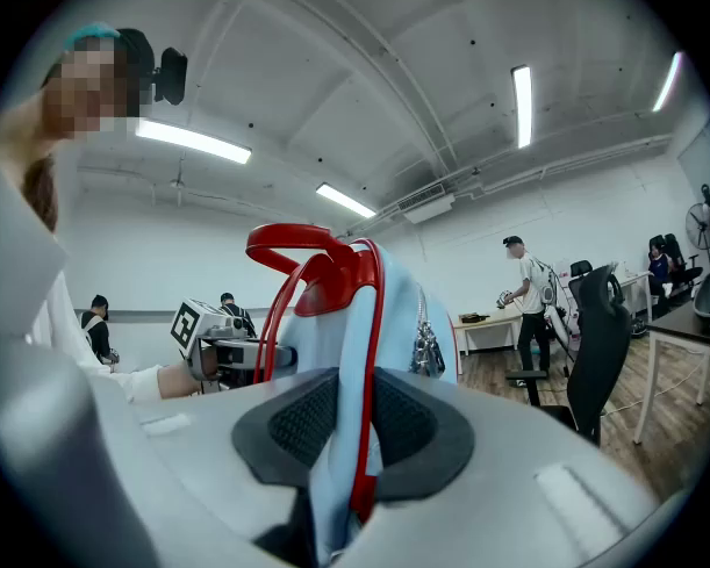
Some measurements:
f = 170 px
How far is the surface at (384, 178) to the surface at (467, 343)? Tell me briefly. Somewhere around 3.66m.
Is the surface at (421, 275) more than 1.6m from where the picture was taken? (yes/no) yes
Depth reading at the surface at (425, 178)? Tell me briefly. Roughly 3.12m from the viewpoint.
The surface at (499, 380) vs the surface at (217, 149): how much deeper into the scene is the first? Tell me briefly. by 0.51m
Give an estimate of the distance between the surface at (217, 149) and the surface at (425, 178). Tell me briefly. About 3.51m, straight-line.
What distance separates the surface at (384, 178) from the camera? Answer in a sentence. Its depth is about 3.03m.
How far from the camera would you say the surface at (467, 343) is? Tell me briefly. Around 3.12m.
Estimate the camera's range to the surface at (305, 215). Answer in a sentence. I'd say 3.38m.
